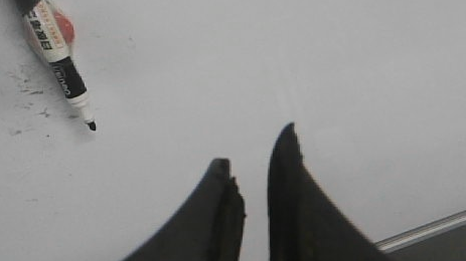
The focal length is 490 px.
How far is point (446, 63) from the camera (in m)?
0.45
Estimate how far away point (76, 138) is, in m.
0.37
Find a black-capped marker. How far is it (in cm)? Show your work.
Pixel: (45, 21)
Opposite edges: (29, 43), (68, 21)
Size in the image = sqrt((68 - 29)^2 + (43 - 21)^2) = 45 px
Actual size ≈ 2.8 cm
Depth = focal length * actual size / size in the image = 490 * 2.8 / 45 = 30.5 cm
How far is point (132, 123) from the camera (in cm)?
38.0
